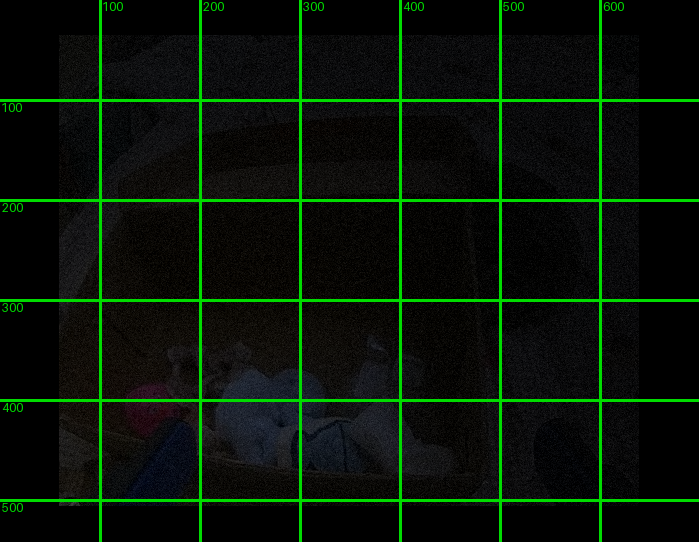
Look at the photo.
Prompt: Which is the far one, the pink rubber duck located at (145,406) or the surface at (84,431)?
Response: pink rubber duck located at (145,406)

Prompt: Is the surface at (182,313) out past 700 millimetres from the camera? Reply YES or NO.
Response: NO.

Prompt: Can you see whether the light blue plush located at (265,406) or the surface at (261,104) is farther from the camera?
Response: surface at (261,104)

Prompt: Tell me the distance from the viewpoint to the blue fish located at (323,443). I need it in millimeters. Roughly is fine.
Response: 208

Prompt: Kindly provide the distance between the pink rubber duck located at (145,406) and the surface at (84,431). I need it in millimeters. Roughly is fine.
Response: 65

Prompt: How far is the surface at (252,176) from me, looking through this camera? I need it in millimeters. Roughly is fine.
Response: 382

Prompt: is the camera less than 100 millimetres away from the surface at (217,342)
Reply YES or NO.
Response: NO.

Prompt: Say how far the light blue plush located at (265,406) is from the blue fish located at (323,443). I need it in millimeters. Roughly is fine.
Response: 44

